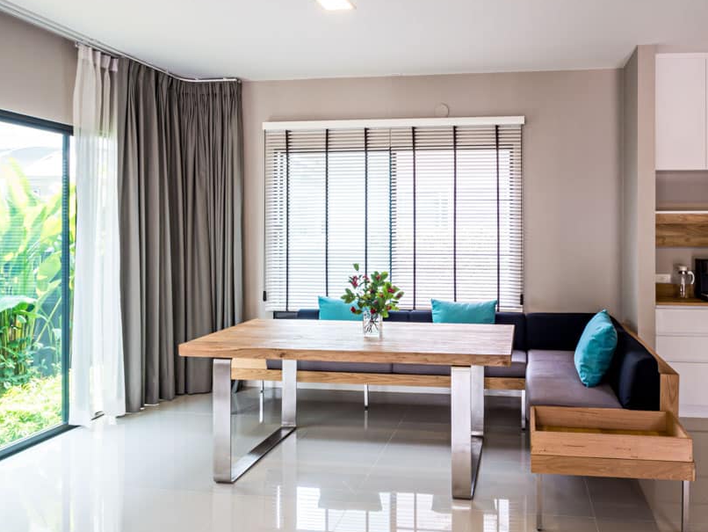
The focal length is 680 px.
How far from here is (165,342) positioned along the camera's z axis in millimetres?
5443

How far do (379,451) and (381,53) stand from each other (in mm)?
2833

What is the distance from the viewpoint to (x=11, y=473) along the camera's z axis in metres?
3.80

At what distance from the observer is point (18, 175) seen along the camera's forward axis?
14.2 ft

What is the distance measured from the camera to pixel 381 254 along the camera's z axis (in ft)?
18.8

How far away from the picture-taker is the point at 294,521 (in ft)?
10.3

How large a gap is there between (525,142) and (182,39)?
277 centimetres

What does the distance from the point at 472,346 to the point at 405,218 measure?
2.37 m

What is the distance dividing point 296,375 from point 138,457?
48.2 inches

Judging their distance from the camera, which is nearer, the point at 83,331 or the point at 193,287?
the point at 83,331

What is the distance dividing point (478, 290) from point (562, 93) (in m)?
1.72

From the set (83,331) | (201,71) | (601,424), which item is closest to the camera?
(601,424)

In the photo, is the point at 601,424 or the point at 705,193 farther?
the point at 705,193

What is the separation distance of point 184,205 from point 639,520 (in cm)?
414

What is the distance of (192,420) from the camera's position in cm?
488

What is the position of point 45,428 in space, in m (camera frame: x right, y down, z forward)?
(-2.07, 1.09, 4.56)

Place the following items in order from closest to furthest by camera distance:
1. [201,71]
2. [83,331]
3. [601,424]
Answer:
[601,424] < [83,331] < [201,71]

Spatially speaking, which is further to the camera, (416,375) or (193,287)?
(193,287)

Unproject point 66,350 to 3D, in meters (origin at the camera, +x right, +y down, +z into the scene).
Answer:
(-2.01, 0.59, 4.75)

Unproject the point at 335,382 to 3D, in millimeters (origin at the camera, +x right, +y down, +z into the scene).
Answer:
(-132, 854, 5001)

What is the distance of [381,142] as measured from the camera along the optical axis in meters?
5.70

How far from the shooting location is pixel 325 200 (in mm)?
5777

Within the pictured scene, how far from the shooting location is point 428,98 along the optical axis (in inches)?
222
